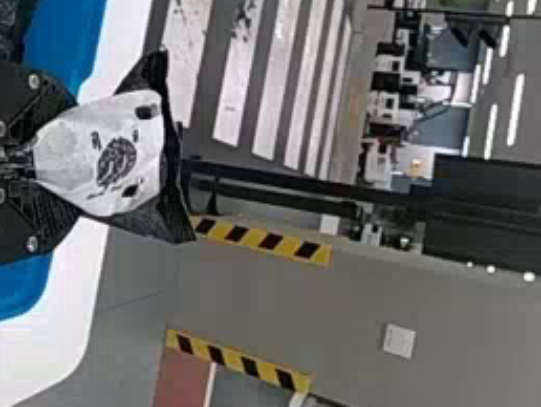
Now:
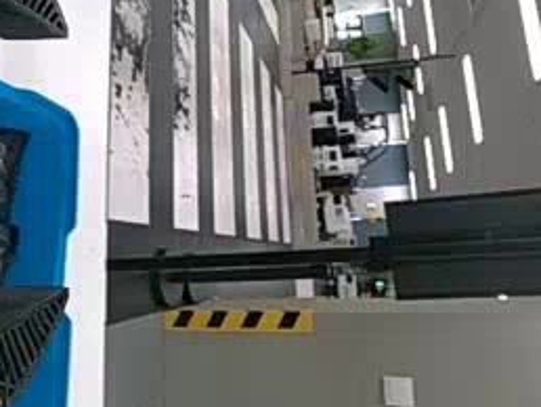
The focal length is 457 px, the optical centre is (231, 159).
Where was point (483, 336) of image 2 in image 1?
[501, 311]
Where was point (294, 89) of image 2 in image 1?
[366, 24]
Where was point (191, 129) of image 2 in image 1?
[250, 41]
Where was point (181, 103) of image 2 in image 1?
[244, 13]
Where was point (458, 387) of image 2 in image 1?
[460, 351]
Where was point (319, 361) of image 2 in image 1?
[328, 296]
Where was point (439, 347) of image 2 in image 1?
[452, 310]
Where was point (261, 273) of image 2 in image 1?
[289, 200]
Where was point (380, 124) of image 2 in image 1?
[448, 81]
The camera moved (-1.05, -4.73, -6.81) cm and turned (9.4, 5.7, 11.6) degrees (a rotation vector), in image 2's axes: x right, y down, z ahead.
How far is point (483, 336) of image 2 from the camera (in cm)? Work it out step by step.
Same point in image 1: (501, 311)
Lens distortion: small
Corrected for the turn = (501, 311) rotated by (-9.4, -5.7, -11.6) degrees = (489, 333)
Disparity in x = 489 - 483 = 6 px, too small to triangulate
Estimated depth ≈ 201.3 cm
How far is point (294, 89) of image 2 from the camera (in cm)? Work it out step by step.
Same point in image 1: (366, 24)
Lens distortion: small
Corrected for the turn = (366, 24) rotated by (-9.4, -5.7, -11.6) degrees = (293, 86)
Disparity in y = 86 - 89 = -3 px, too small to triangulate
Estimated depth ≈ 733.5 cm
